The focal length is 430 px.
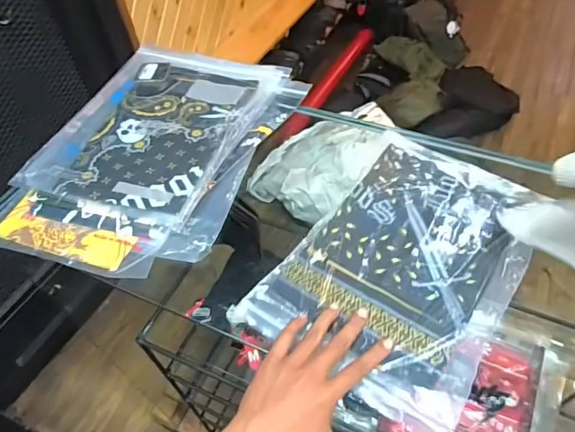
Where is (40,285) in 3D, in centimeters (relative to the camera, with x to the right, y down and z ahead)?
(-85.9, 24.2, 148.8)

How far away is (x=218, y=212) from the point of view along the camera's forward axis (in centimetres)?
57.5

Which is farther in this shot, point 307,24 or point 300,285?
point 307,24

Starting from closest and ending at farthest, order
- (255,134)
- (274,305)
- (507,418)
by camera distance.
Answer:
(274,305) < (255,134) < (507,418)

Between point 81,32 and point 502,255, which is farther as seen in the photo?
point 81,32

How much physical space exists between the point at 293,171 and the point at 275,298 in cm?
137.4

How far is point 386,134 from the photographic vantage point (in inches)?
24.45

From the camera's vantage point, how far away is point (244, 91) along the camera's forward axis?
678 millimetres

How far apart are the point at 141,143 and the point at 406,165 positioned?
1.230ft

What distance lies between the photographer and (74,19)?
124.1cm

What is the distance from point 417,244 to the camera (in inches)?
20.71

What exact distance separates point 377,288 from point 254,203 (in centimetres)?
179.6

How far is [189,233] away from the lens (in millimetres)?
547

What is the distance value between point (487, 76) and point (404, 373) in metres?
2.461

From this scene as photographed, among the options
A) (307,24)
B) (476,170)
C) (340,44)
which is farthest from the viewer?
(340,44)

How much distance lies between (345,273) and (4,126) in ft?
3.665

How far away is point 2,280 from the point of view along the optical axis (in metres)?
1.334

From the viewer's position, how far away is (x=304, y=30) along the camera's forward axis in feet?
7.442

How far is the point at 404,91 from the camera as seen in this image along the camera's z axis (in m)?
1.967

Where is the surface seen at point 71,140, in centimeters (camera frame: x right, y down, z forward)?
(-31.5, -11.0, 63.9)

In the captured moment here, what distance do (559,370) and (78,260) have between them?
882 mm

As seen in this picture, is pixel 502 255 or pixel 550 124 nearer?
pixel 502 255

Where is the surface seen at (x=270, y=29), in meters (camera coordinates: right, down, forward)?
(-0.083, -0.892, 2.145)
